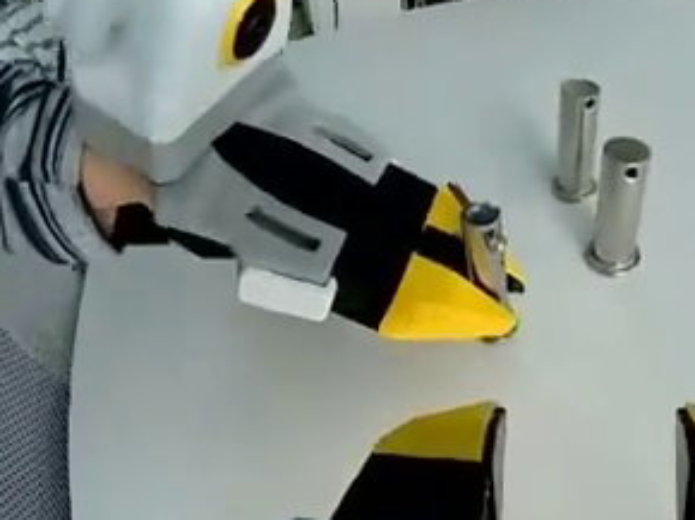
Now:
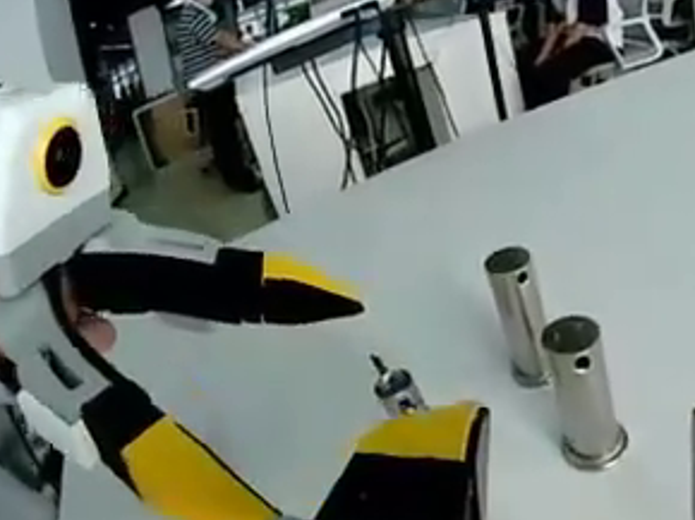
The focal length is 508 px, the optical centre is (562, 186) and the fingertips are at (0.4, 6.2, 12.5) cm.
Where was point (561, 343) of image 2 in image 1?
[620, 153]
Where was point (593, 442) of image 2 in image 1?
[613, 252]
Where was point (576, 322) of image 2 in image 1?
[631, 142]
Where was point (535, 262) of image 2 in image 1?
[600, 95]
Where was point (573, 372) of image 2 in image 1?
[622, 180]
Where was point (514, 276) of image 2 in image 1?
[582, 102]
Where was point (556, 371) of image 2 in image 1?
[607, 177]
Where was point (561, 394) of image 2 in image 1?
[604, 198]
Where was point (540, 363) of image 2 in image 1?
[582, 180]
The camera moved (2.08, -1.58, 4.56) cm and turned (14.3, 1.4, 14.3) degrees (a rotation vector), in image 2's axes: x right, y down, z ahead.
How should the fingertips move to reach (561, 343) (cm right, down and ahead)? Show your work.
Match in image 1: (620, 153)
Lens distortion: too large to triangulate
Depth by eye ≈ 15.6 cm
Right of the camera ≈ 0.0 cm
Down from the camera ≈ 5.0 cm
Offset = (right, down, depth) − fingertips = (0.0, 5.0, 15.6) − (0.4, 6.2, 12.5) = (-0.4, -1.2, 3.1) cm
If I closed now, would that point be between the fingertips? no
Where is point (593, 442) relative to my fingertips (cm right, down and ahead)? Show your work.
Match in image 1: (613, 252)
Lens distortion: too large to triangulate
Depth by eye ≈ 17.1 cm
Right of the camera ≈ 1.1 cm
Down from the camera ≈ 9.5 cm
Offset = (right, down, depth) − fingertips = (1.1, 9.5, 17.1) − (0.4, 6.2, 12.5) = (0.7, 3.3, 4.6) cm
If I closed now, would that point be between the fingertips? no
